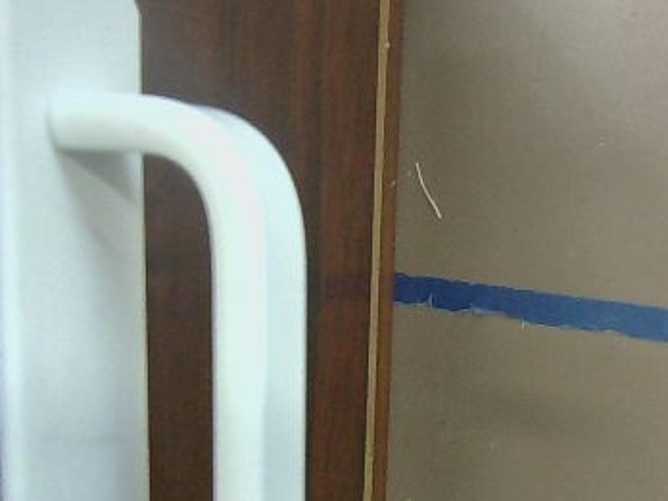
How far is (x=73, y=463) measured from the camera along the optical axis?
0.14m

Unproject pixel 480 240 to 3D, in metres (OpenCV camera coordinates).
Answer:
(0.045, -0.003, 0.270)

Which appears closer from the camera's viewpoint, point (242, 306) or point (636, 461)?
point (242, 306)

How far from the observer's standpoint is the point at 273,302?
0.12 metres

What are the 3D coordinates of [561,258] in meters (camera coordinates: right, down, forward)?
(0.067, 0.002, 0.258)

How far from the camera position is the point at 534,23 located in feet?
0.86

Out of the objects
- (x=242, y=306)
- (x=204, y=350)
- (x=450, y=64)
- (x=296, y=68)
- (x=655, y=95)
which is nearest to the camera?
(x=242, y=306)

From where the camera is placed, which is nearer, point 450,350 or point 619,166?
point 619,166

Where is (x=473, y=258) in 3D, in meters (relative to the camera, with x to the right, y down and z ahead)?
(0.043, 0.002, 0.271)

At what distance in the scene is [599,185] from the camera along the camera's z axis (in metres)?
0.25

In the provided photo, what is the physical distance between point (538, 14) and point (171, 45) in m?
0.13

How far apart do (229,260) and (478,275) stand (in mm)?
163

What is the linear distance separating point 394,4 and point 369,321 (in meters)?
0.10

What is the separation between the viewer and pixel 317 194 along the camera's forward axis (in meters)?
0.24

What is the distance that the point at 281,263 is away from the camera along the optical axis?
0.12m

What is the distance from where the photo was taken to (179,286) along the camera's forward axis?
169 millimetres

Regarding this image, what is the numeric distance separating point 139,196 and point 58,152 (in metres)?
0.02

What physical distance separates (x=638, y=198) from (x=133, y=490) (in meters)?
0.16

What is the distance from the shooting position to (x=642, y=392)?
247 mm

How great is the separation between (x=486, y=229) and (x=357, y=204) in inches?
1.62

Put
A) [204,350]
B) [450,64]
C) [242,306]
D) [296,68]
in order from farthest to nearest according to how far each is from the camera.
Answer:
[450,64] → [296,68] → [204,350] → [242,306]

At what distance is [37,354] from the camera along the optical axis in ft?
0.44
